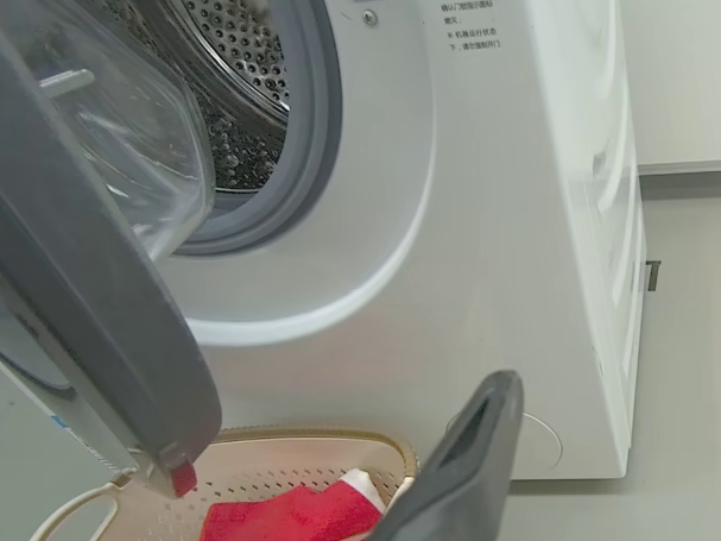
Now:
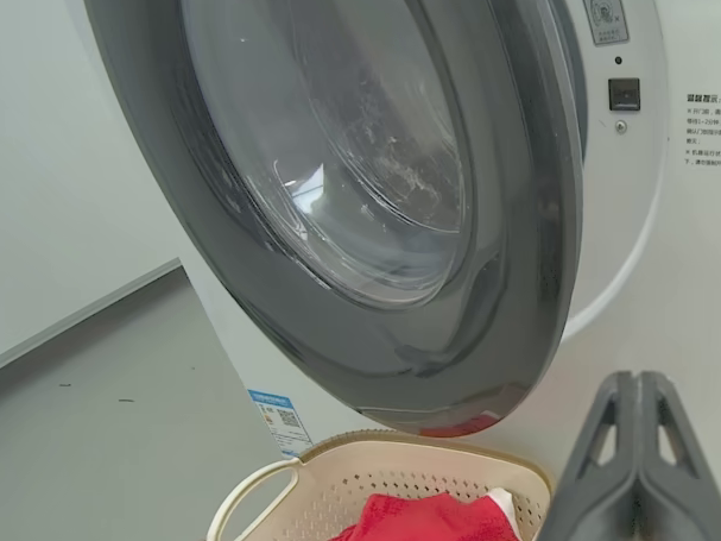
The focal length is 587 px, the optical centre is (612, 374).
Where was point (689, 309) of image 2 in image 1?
[507, 230]
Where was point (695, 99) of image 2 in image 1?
out of view
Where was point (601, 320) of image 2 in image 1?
[414, 260]
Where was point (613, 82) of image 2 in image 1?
out of view
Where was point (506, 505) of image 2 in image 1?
[363, 487]
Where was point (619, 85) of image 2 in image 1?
out of view
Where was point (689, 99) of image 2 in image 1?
out of view
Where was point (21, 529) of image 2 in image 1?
out of view
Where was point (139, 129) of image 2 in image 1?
out of view
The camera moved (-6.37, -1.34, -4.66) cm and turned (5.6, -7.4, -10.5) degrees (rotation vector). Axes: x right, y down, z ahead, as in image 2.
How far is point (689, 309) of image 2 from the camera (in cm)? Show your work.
Same point in image 1: (507, 230)
Lens distortion: small
Without the rotation = (507, 230) rotated by (-5.6, 7.4, 10.5) degrees = (607, 281)
Parallax in x = 607 - 689 = -82 px
Pixels from centre = 607 - 612 = -5 px
Depth = (focal length * move right - pixels from centre * move ahead) / parallax = (587 * (-6.37) - (-5) * (-4.66)) / (-82) = (-3739.19 - 23.3) / (-82) = -3762.49 / (-82) = 45.9 cm
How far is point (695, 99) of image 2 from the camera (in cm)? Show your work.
Same point in image 1: out of view, so can't triangulate
Estimated depth ≈ 37.1 cm
